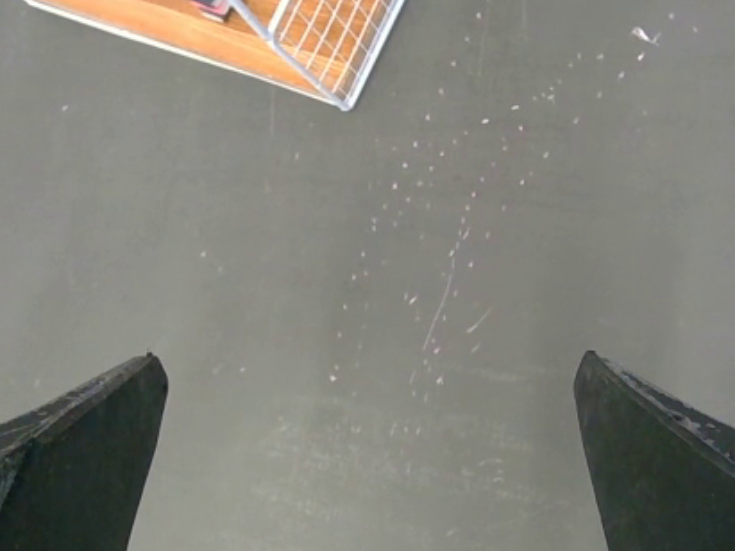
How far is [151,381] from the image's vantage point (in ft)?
0.472

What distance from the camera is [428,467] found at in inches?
12.81

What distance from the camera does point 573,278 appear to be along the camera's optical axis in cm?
31.3

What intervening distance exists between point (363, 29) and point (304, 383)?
18.7 cm

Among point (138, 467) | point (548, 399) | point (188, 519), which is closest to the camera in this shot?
point (138, 467)

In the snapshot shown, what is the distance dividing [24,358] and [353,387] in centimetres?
23.7

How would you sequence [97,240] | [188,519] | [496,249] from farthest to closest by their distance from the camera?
[97,240], [188,519], [496,249]

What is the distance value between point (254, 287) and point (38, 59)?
0.263 meters

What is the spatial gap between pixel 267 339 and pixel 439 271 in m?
0.102

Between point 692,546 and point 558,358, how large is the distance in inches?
8.63

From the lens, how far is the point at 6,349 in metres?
0.462

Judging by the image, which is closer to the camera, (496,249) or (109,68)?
(496,249)

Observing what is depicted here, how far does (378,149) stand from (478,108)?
5.6 centimetres

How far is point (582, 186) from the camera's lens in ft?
1.047

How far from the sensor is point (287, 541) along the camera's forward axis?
1.147 ft

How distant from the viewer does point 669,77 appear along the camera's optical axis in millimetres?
311

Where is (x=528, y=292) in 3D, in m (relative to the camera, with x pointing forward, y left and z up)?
(0.321, -0.074, -0.008)

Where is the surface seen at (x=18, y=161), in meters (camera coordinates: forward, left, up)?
(0.491, 0.243, 0.079)

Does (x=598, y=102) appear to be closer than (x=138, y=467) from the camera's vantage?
No

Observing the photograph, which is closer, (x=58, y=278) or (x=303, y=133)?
(x=303, y=133)

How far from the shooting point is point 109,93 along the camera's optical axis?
464 millimetres

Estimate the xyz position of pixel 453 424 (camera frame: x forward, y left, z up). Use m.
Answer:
(0.324, -0.040, -0.069)

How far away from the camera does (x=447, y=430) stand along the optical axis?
0.325 metres
